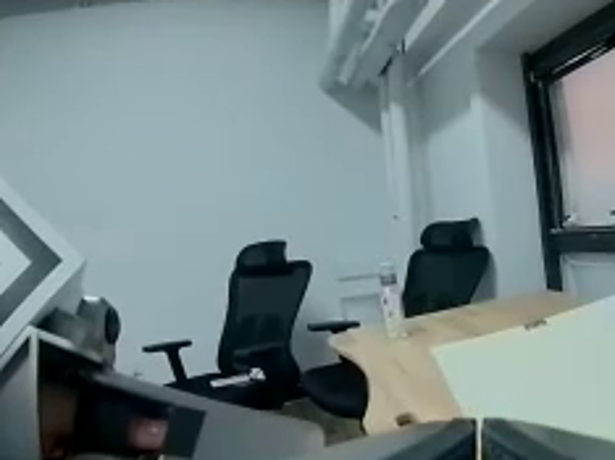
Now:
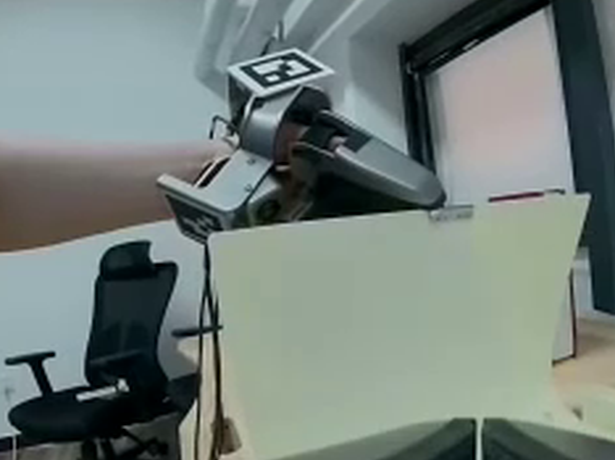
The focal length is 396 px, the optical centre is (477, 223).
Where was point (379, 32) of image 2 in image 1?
[505, 43]
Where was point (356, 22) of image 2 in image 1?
[481, 33]
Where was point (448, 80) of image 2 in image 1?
[573, 87]
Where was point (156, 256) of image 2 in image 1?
[291, 255]
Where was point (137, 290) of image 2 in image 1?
[272, 286]
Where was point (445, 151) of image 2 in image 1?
[570, 158]
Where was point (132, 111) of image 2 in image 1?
[262, 122]
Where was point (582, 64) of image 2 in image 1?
out of view
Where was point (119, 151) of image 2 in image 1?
moved
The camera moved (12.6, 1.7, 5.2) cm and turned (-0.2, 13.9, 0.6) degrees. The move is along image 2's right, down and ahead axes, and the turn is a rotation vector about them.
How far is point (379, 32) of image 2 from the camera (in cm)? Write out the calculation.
Match in image 1: (505, 43)
Lens distortion: too large to triangulate
Estimated depth ~ 158.6 cm
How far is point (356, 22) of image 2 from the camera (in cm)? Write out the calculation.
Match in image 1: (481, 33)
Lens distortion: too large to triangulate
Estimated depth ~ 152.9 cm
